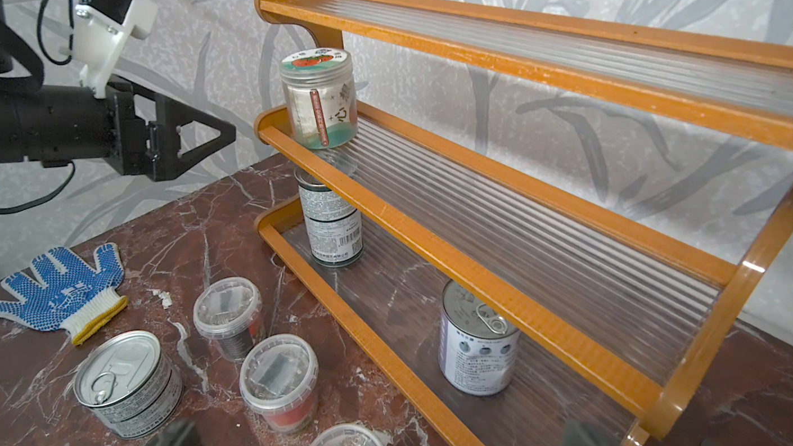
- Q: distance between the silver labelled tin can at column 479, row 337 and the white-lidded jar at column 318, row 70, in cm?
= 29.9
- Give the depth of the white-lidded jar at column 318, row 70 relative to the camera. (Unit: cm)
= 40.9
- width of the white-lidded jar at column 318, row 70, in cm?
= 8.0
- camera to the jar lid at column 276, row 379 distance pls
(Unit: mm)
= 344
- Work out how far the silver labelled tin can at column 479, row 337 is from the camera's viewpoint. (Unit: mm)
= 317
